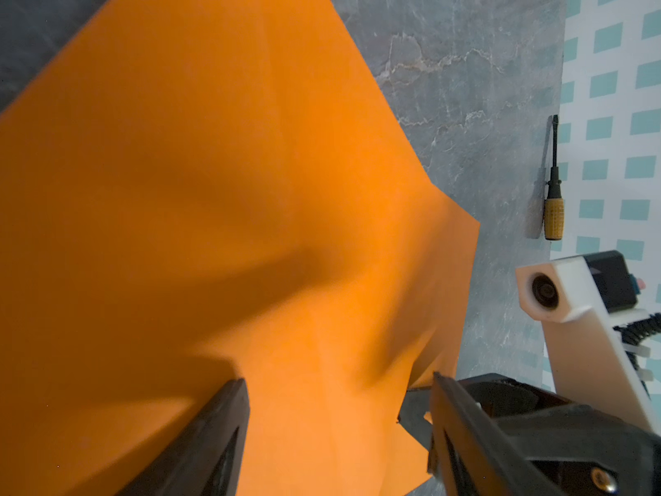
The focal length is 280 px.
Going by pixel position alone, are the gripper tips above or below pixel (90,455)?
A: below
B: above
B: above
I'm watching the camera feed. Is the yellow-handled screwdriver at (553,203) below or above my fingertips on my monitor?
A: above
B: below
A: above
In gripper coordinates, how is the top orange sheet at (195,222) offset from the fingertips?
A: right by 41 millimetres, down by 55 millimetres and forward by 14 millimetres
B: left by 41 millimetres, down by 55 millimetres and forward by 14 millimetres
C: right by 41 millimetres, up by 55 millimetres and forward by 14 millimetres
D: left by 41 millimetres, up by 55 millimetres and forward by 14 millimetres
D: left by 41 millimetres, up by 55 millimetres and forward by 14 millimetres
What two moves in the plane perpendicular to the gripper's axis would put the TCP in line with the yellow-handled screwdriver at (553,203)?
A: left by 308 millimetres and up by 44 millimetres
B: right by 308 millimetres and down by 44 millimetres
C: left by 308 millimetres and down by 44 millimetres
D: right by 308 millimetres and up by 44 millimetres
B: right by 308 millimetres and down by 44 millimetres
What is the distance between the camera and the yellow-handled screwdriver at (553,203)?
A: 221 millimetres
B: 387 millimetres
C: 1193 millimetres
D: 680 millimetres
B: 387 millimetres
